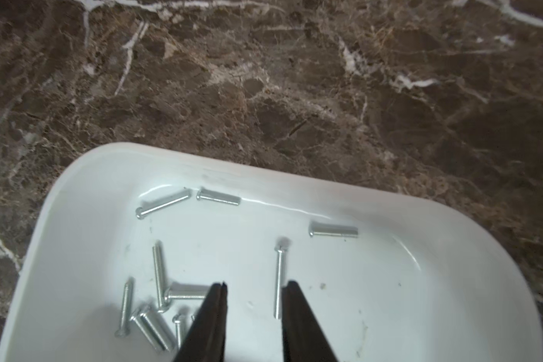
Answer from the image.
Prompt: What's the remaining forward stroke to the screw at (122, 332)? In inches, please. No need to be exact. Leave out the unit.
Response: 2

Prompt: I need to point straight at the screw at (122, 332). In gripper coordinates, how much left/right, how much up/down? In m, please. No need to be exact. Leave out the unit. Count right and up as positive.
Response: [-0.10, -0.11]

